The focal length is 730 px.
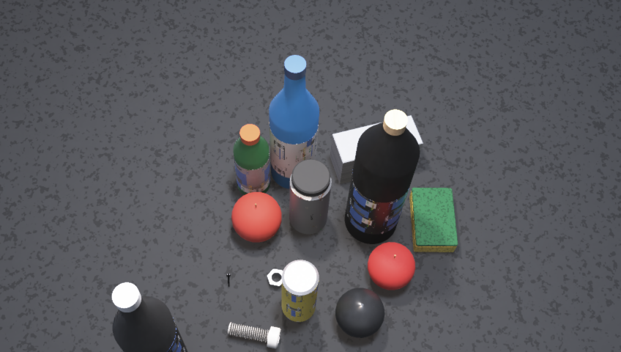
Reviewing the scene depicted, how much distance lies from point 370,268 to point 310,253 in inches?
4.29

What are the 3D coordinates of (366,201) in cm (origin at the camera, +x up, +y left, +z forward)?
(-3.7, -8.2, 107.7)

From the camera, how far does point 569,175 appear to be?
1276 millimetres

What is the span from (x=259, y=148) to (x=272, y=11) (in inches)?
16.18

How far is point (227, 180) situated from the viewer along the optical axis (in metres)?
1.249

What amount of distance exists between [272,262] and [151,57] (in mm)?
466

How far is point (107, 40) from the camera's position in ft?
4.529

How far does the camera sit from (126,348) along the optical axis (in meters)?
0.919

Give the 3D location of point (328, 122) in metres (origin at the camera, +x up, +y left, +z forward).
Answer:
(0.095, -0.032, 1.311)

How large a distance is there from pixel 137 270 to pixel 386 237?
404 millimetres

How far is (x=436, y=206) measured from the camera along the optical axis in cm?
120.5

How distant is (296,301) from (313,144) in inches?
9.87

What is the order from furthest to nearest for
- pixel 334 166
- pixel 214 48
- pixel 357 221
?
pixel 214 48 → pixel 334 166 → pixel 357 221

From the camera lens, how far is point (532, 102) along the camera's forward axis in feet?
4.416

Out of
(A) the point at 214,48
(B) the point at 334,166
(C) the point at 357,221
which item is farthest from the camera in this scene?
(A) the point at 214,48

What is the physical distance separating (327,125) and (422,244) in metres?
0.283

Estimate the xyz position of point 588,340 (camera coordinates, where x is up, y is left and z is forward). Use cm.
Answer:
(-25.6, -43.2, 113.8)

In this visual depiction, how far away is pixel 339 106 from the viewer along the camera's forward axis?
4.356 ft

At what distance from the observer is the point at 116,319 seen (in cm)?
91.7

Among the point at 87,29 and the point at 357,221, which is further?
the point at 87,29

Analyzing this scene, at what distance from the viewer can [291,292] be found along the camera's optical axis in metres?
1.023

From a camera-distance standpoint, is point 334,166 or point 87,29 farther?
point 87,29
